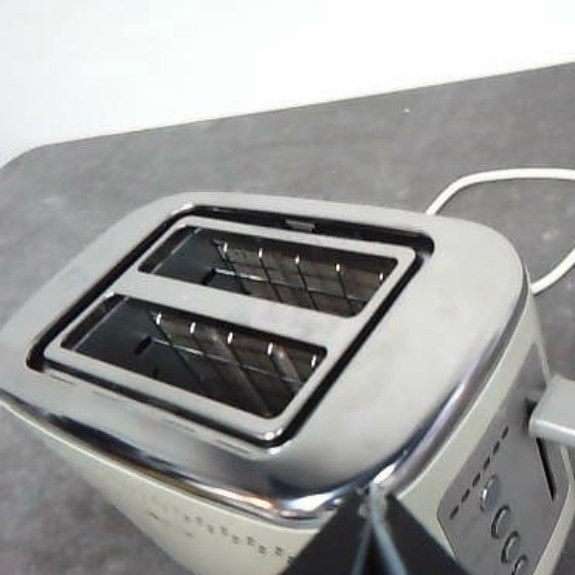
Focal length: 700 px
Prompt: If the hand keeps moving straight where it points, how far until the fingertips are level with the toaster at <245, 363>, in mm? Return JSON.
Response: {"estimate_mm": 182}

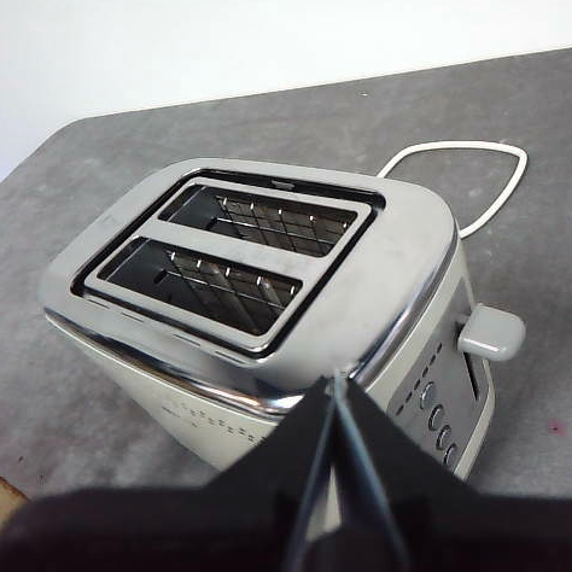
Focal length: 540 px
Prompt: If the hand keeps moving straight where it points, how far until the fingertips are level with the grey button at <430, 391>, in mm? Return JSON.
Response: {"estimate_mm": 114}

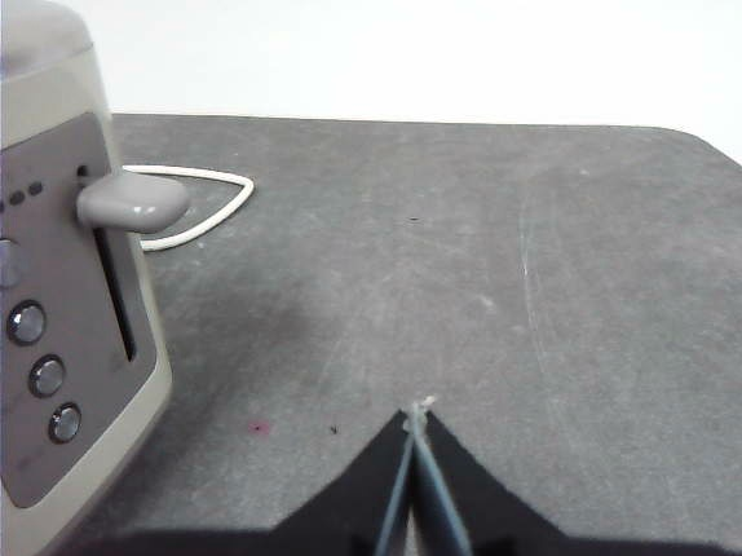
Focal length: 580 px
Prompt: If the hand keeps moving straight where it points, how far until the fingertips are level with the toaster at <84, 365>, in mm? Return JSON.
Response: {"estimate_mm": 69}

